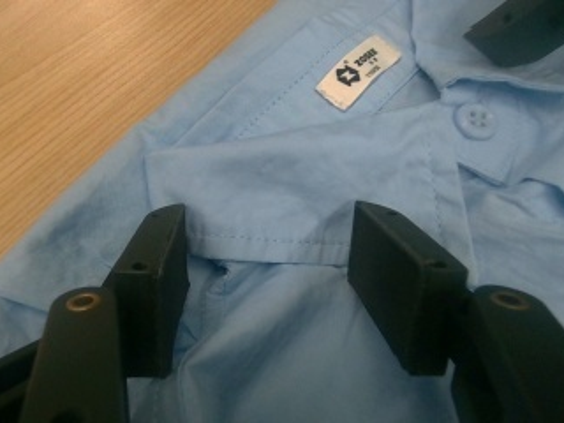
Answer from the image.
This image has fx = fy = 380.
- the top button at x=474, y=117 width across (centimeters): 1.1
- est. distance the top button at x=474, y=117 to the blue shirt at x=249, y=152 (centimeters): 6.7
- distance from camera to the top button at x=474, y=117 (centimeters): 10.9
